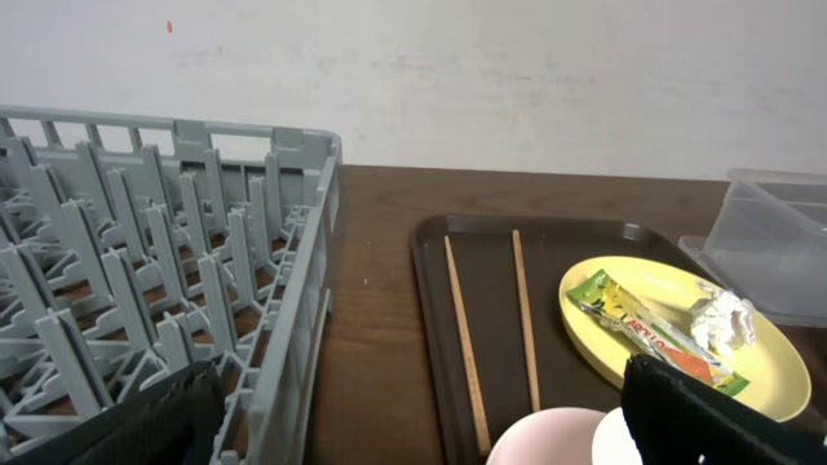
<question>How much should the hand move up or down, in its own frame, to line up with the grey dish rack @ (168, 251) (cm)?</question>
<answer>Down by 7 cm.</answer>
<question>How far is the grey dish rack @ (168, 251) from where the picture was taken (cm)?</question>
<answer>Approximately 30 cm.</answer>
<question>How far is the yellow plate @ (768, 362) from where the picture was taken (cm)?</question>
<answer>Approximately 33 cm.</answer>
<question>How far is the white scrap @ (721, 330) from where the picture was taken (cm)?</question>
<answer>Approximately 33 cm.</answer>
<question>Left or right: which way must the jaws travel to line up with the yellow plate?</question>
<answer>Right.</answer>
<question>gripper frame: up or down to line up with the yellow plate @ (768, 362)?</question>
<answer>Down.</answer>
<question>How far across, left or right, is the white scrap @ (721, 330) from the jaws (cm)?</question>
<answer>Right by 24 cm.</answer>
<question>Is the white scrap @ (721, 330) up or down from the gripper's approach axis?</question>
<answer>Down.</answer>
